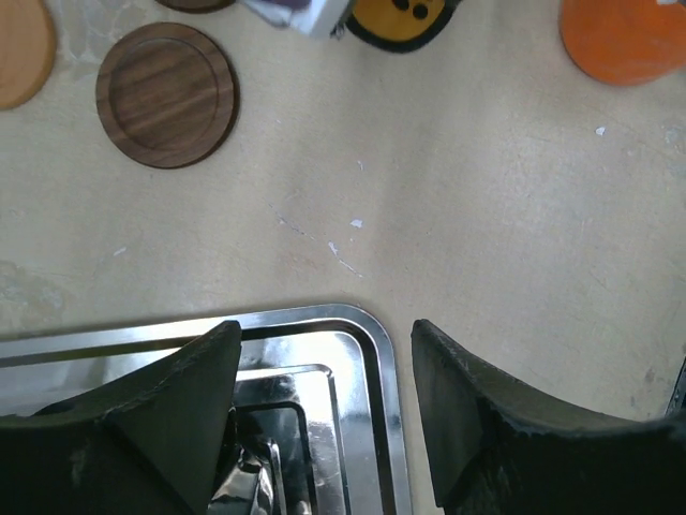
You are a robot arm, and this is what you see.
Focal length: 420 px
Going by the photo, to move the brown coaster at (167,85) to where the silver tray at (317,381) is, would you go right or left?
right

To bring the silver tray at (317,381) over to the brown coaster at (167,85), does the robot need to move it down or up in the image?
up

